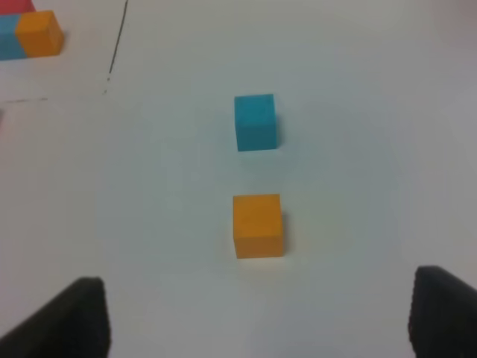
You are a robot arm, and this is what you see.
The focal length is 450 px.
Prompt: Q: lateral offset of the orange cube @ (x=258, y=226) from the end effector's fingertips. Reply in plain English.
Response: Should be 1.4 cm to the right.

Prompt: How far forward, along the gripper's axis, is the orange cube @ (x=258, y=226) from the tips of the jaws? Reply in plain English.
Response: 22.3 cm ahead.

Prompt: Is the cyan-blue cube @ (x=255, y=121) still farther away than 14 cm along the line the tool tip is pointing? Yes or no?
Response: Yes.

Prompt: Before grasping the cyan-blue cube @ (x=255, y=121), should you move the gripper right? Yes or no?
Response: Yes.

